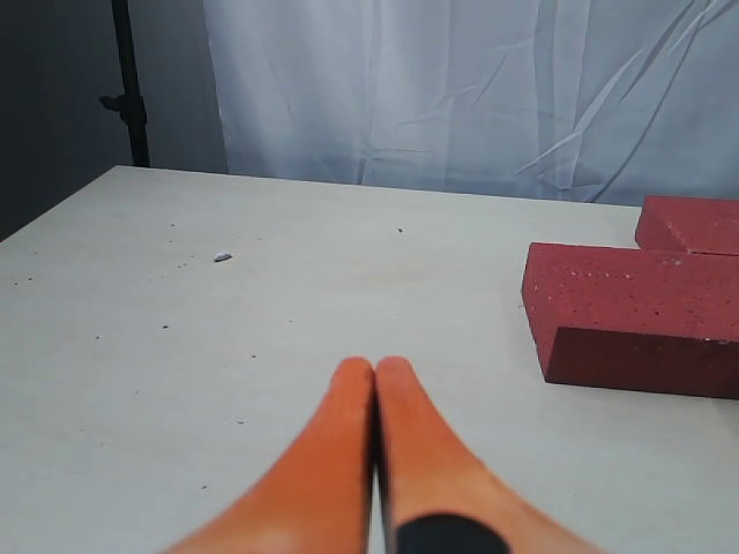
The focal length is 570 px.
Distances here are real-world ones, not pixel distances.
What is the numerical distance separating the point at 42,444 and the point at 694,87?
686 mm

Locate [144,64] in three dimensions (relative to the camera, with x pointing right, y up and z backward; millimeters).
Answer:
(-278, 234, -715)

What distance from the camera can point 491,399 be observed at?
381mm

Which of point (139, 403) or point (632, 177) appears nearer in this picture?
point (139, 403)

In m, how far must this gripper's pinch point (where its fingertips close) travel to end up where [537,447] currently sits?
0.26

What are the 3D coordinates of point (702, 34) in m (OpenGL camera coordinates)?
(0.350, 0.228, -0.601)

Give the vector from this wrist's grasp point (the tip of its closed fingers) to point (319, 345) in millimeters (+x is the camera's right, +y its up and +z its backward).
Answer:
(-38, -39, -305)

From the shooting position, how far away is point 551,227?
61.5 centimetres

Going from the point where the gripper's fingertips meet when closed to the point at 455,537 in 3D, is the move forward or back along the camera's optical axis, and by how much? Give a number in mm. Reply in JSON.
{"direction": "back", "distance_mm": 60}

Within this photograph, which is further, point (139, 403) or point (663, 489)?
point (139, 403)

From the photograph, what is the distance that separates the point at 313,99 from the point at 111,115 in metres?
0.28

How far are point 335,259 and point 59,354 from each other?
0.24 metres

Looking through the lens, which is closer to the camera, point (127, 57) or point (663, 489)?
point (663, 489)

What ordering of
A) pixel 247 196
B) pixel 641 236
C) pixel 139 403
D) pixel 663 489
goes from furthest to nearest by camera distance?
pixel 247 196
pixel 641 236
pixel 139 403
pixel 663 489

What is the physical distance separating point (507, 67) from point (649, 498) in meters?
0.47

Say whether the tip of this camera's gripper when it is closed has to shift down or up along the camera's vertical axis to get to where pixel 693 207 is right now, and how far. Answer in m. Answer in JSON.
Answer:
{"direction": "up", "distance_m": 0.074}

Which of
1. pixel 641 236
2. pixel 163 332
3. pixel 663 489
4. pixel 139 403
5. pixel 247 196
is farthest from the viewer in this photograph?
pixel 247 196

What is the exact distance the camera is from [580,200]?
27.86 inches

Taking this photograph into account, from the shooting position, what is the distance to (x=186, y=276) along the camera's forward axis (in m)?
0.50

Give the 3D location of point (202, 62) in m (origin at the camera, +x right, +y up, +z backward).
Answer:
(-0.203, 0.232, -0.704)

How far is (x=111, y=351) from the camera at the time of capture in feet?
1.36

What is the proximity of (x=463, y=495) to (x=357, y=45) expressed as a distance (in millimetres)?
645

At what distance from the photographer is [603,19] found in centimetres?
60.7

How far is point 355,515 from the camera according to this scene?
0.213ft

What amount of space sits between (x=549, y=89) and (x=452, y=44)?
12.2 cm

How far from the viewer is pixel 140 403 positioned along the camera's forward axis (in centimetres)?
36.8

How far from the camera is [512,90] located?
0.66 m
